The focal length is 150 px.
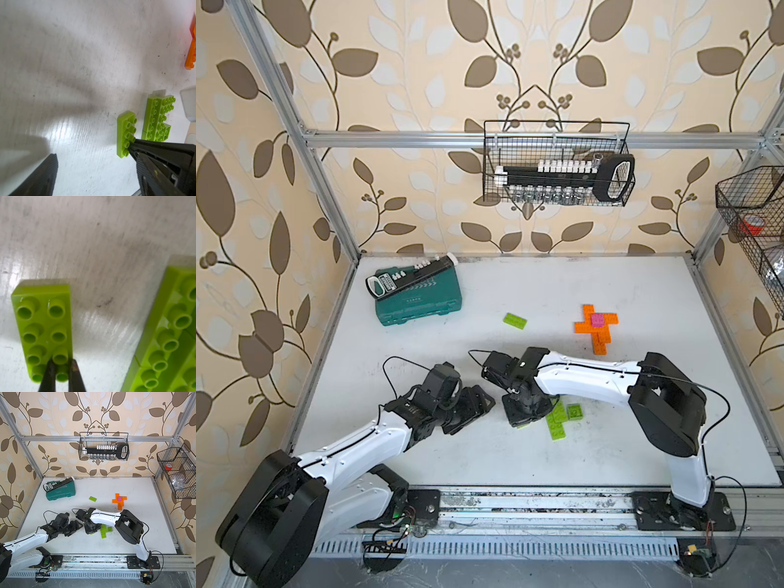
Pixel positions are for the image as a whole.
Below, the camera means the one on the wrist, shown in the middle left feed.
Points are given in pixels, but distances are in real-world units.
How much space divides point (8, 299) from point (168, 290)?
0.091 m

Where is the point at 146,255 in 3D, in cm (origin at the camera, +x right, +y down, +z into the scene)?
(2.5, -2.0, 8.9)

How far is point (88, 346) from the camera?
0.356 feet

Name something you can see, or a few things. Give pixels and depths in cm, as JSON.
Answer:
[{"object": "loose green brick", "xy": [42, 321], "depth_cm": 7.8}]

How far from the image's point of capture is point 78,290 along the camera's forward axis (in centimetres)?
8.8

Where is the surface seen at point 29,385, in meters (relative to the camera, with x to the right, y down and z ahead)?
(-0.057, 0.071, 0.113)

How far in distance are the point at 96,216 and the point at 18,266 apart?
0.158ft

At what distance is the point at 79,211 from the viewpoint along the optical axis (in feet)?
0.229

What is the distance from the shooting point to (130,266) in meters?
0.089

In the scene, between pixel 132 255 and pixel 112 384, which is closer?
pixel 132 255

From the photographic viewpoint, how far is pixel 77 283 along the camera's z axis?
0.281 ft

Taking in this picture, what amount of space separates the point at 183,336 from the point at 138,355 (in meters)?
0.030

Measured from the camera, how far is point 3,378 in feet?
0.342

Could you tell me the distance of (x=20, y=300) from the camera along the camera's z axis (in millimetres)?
69

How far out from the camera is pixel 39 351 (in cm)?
8.4

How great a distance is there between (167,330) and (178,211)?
0.059 metres

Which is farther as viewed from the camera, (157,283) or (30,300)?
(157,283)
